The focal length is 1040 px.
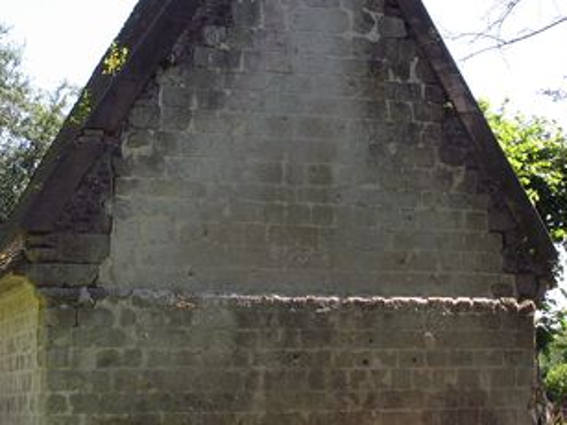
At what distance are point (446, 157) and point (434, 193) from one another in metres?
0.44

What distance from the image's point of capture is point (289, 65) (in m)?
11.4

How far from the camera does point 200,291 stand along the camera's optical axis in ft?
35.4

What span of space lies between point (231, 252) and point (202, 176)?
86 centimetres

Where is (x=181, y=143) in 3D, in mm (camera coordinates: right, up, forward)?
(-1072, 731, 10899)

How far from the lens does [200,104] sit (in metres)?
11.0

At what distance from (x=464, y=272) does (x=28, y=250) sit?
4.94 metres

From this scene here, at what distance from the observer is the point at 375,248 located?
11593 millimetres

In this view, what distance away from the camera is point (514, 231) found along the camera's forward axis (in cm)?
1229

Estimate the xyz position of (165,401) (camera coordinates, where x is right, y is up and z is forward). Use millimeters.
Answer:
(-1191, -1897, 10505)

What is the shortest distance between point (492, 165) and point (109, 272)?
4.66m

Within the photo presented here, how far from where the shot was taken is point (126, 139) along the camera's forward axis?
35.1 ft

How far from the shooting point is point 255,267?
1104 centimetres

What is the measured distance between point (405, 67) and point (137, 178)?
134 inches

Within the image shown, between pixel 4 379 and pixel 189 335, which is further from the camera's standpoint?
pixel 4 379

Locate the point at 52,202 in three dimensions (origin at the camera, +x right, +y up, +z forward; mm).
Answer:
(-2287, 101, 10219)

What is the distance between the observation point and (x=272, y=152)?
442 inches

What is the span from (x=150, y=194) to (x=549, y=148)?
12729mm

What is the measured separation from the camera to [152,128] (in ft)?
35.5
